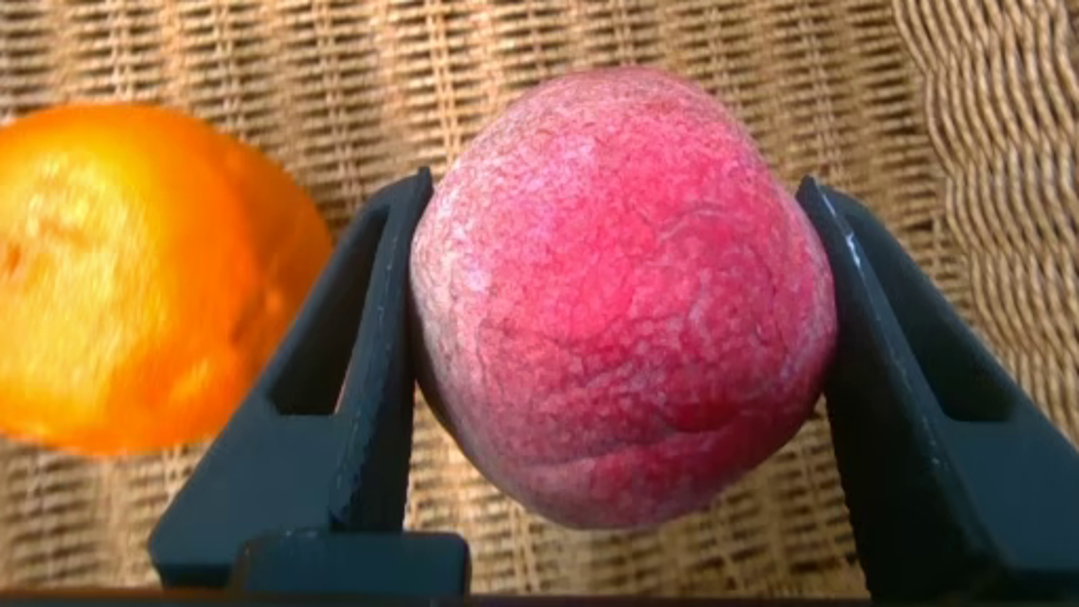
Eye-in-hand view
1. relative to the orange seen at (123, 241), is the peach left or right in the picture?
right
2. Is the peach too broad to fit between fingers with a 40 mm opening? Write 1 for yes and 0 for no.
1
